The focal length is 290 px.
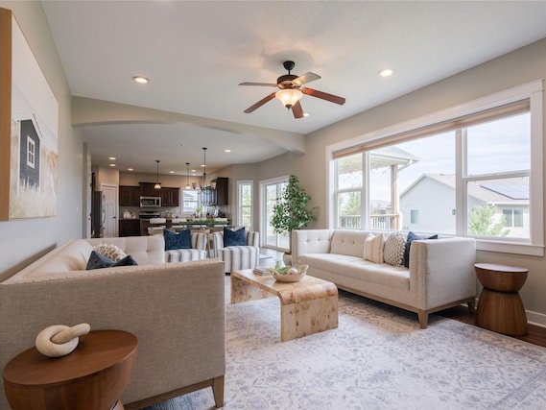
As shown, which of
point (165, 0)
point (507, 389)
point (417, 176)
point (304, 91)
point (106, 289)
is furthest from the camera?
point (417, 176)

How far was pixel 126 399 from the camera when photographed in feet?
4.64

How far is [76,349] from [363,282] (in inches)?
113

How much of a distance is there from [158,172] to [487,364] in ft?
36.6

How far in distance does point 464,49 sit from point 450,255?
80.8 inches

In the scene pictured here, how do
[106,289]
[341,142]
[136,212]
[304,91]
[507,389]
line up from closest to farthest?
[106,289], [507,389], [304,91], [341,142], [136,212]

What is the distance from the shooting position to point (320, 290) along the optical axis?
270cm

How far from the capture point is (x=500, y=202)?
311 centimetres

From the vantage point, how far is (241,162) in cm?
918

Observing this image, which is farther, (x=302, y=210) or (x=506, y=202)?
(x=302, y=210)

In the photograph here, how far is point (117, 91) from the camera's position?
3.84 meters

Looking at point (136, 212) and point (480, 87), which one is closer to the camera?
point (480, 87)

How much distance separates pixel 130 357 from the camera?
1133 mm

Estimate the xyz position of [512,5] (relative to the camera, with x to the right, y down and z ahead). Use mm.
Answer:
(1875, -1559, 2236)

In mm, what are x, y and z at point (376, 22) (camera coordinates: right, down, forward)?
(873, -1534, 2421)

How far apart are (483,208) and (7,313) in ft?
13.2

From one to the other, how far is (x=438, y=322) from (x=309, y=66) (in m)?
2.98

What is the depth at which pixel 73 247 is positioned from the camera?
91.7 inches

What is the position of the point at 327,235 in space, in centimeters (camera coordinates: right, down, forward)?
(91, 51, 476)

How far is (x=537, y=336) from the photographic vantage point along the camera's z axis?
2521mm

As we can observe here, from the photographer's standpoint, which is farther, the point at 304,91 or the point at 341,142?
the point at 341,142

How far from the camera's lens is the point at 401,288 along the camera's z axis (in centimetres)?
292

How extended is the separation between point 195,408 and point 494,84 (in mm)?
3963
